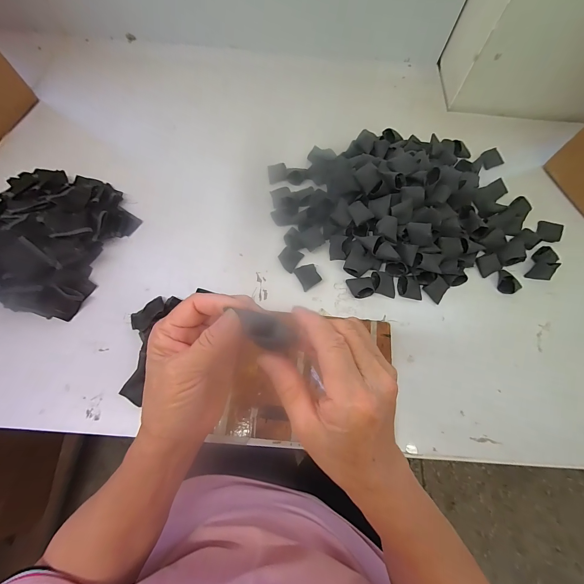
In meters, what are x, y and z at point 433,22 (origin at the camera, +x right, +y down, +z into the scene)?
(0.353, -0.674, 0.691)

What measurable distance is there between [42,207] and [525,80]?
92.0 cm

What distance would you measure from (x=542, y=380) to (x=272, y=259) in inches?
18.14

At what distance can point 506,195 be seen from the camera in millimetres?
545

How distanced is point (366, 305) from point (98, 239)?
45.5 cm

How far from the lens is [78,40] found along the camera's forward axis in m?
0.702

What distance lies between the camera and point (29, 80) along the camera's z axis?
2.031 feet

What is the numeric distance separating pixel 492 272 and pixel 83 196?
699mm

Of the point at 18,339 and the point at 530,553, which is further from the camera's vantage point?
the point at 530,553

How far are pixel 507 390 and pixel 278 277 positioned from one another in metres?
0.388

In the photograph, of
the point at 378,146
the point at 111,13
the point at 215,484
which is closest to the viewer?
the point at 215,484

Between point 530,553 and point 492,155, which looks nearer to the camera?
point 492,155

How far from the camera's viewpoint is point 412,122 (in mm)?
617

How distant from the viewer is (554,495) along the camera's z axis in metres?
1.027

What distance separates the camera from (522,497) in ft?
3.342

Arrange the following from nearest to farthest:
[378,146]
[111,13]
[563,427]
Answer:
1. [563,427]
2. [378,146]
3. [111,13]

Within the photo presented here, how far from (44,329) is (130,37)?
2.475 ft

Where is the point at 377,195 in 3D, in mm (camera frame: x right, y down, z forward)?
(147, -165, 473)

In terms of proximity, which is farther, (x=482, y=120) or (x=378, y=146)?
(x=482, y=120)

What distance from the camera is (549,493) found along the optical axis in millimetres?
1032

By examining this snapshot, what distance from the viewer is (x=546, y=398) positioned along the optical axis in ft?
1.353

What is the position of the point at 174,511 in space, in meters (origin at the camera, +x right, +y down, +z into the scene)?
(-0.145, 0.271, 0.340)

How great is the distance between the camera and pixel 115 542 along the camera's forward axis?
0.218 m
